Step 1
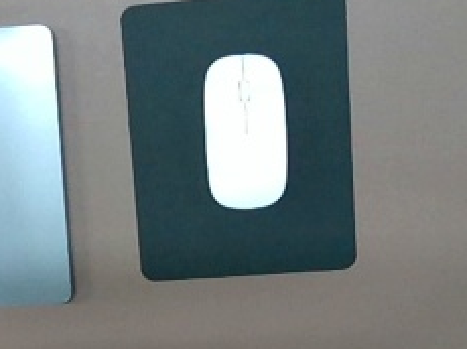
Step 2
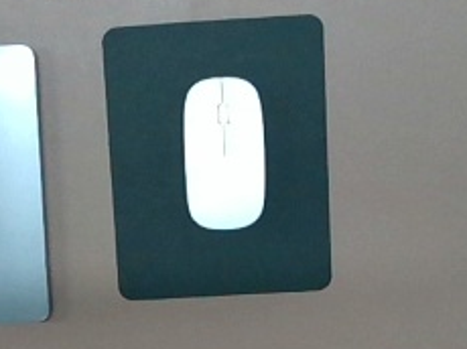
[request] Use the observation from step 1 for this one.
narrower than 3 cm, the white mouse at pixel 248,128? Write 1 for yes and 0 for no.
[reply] 0
